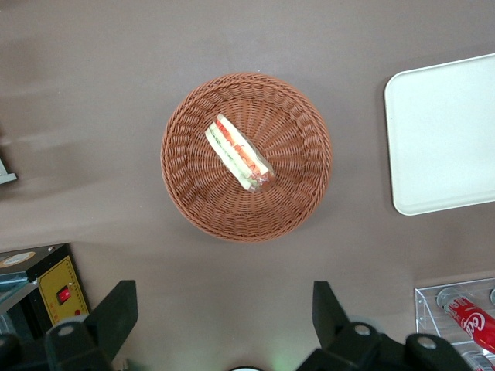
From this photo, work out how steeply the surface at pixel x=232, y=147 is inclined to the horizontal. 43°
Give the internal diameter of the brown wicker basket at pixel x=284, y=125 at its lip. 27.4 cm
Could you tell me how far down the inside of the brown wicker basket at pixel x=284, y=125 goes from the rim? 4.6 cm
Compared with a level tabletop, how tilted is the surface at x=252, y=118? 2°
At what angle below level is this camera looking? 77°
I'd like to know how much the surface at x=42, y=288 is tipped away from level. 89°
